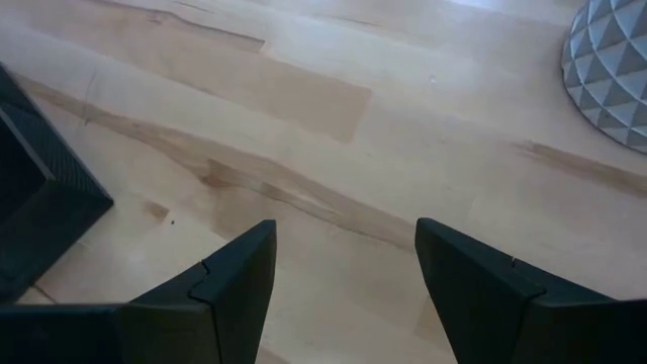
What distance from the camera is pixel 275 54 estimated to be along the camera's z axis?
252mm

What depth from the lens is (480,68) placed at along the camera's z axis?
0.722ft

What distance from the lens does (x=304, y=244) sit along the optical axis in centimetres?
20.4

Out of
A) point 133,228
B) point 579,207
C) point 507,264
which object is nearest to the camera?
point 507,264

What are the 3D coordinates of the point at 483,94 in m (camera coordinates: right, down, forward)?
(0.106, -0.057, 0.214)

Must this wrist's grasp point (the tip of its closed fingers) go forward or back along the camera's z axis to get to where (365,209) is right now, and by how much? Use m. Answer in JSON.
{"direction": "forward", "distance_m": 0.095}

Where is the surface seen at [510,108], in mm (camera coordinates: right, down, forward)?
(120, -46, 209)

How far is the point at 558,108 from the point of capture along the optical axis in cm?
20.3

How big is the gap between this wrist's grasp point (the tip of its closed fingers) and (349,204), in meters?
0.098

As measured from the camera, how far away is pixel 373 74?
0.233 m

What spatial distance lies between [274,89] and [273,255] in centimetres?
17.1

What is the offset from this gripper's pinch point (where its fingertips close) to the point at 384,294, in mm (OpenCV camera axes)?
(25, 46, 78)

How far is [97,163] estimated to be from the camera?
249 mm

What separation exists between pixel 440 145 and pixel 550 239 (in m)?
0.081

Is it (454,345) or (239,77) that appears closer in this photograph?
(454,345)

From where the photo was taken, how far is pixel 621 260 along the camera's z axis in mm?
173

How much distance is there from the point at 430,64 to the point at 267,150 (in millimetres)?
127

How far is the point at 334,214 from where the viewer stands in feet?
0.678

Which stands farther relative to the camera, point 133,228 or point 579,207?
point 133,228

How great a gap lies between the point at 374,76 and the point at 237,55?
0.360 feet

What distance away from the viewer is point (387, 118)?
221mm

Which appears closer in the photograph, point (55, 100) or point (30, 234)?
point (30, 234)

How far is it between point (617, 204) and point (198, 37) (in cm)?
31.0

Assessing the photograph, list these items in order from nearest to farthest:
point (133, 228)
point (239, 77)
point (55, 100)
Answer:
point (133, 228) → point (239, 77) → point (55, 100)

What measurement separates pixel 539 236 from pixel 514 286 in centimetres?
14.7

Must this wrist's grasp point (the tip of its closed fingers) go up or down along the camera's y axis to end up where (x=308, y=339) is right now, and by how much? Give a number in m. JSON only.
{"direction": "down", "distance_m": 0.071}

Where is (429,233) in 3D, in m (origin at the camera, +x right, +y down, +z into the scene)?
(0.031, 0.015, 0.096)
